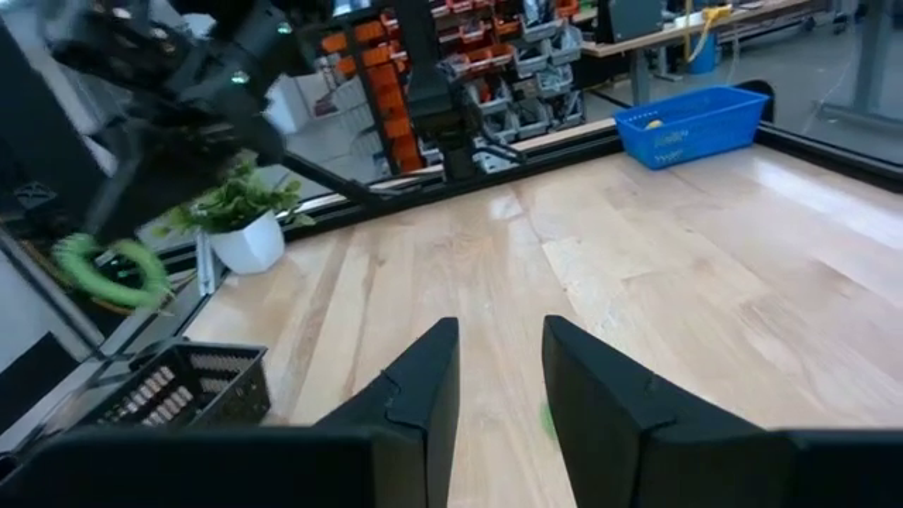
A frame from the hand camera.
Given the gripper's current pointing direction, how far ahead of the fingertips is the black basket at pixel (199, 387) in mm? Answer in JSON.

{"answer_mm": 231}

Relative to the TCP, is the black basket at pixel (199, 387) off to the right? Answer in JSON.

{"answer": false}

